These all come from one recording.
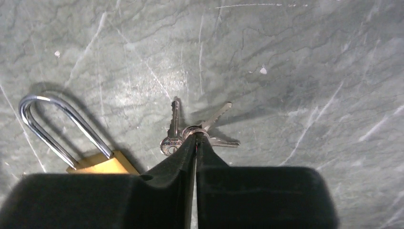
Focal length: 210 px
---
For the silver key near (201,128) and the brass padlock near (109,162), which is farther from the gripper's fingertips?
brass padlock
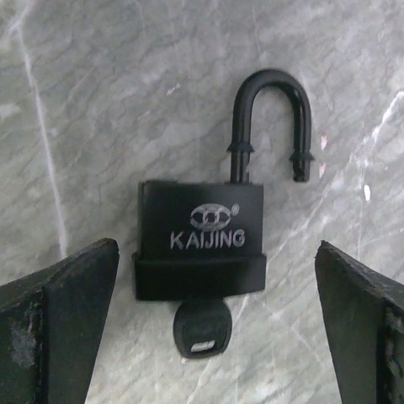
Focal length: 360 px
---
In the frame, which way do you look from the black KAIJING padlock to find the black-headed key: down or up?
down
